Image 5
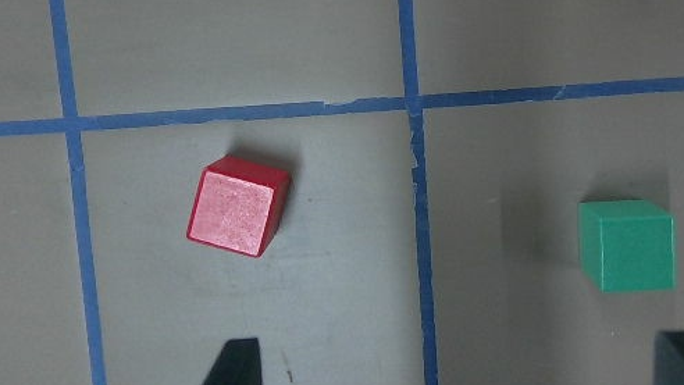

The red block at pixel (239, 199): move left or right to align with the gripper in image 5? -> right
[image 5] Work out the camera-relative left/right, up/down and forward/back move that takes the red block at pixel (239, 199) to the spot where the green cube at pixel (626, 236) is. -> right by 24.8 cm, down by 2.5 cm, forward by 0.6 cm
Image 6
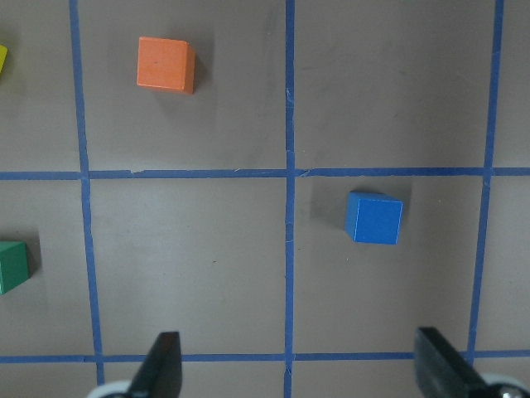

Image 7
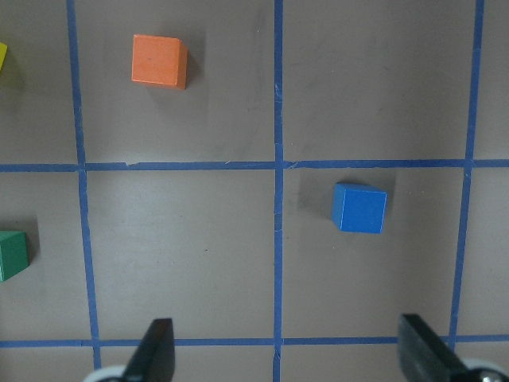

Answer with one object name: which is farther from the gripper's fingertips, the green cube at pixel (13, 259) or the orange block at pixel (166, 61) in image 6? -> the green cube
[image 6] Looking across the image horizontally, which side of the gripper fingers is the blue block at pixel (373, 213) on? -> right
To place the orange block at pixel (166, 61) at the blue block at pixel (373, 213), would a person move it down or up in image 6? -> down
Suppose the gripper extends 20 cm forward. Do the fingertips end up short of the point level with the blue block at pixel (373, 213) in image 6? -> yes
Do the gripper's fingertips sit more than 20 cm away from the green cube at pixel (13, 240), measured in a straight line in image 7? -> yes
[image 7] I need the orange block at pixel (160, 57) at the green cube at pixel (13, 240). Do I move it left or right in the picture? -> left
